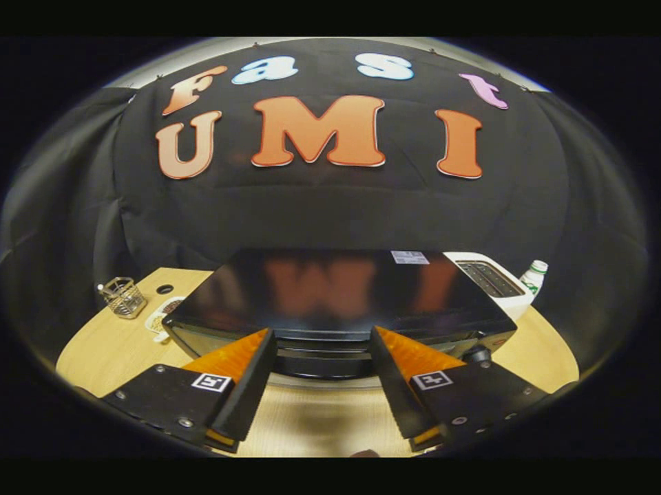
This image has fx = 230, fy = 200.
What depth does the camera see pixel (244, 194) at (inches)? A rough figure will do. 23 inches
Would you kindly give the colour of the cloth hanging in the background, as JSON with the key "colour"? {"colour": "black"}
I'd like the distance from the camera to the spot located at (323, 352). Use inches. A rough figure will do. 6 inches
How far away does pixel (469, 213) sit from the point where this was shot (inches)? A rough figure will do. 21 inches
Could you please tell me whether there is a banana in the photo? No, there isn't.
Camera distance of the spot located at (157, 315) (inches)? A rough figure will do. 16 inches
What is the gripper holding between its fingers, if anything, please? Nothing that can be seen.
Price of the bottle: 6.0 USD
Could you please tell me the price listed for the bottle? The listed price of the bottle is 6.0 USD.
